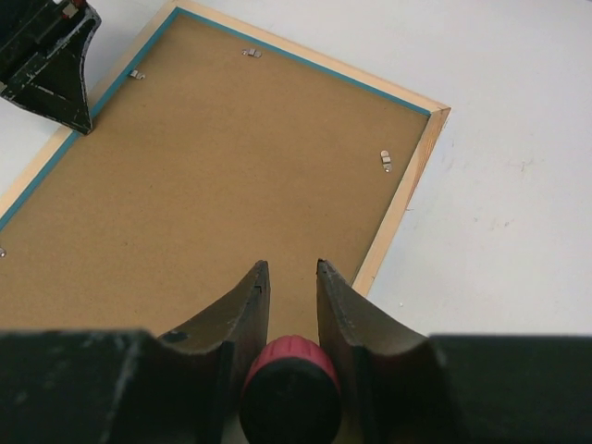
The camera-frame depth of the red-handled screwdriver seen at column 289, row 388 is 7.8 cm.
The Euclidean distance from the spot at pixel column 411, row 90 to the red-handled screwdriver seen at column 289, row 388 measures 37.8 cm.
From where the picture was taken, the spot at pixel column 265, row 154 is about 35.2 cm away.
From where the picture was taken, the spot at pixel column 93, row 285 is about 30.8 cm away.
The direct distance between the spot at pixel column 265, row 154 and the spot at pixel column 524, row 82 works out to 29.6 cm.
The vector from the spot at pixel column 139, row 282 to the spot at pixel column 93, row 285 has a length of 3.9 cm.
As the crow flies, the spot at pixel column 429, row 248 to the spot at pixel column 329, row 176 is 11.4 cm.
